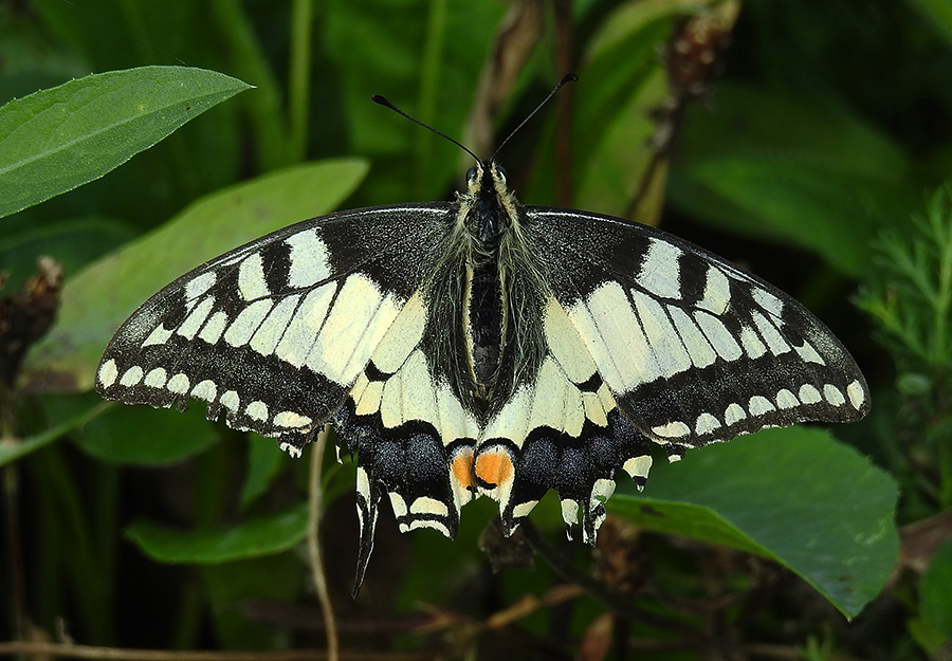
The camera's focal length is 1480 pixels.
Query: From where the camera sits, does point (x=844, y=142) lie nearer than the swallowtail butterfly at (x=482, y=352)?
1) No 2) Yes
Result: 1)
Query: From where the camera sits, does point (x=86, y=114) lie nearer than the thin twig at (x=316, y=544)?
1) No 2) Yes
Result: 2)
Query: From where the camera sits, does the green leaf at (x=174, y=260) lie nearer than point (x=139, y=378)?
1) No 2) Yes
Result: 1)
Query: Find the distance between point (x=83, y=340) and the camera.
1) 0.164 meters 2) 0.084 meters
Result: 1)
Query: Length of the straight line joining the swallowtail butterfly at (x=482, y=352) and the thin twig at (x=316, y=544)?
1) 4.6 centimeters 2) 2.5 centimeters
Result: 2)
